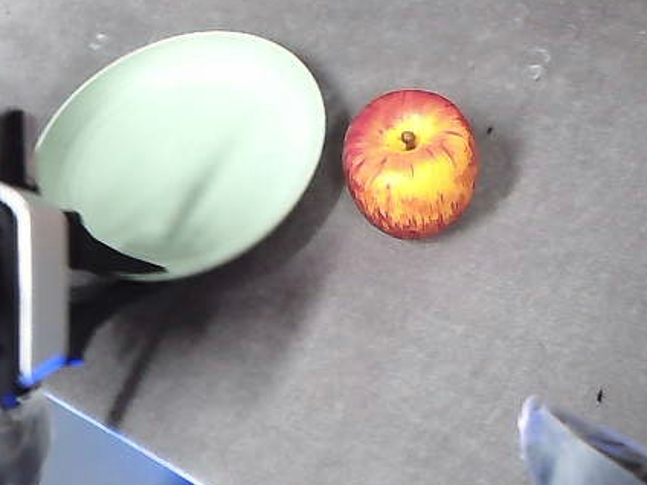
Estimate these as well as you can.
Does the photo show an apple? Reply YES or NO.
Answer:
YES
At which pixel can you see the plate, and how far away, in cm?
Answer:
<193, 142>, 47.1 centimeters
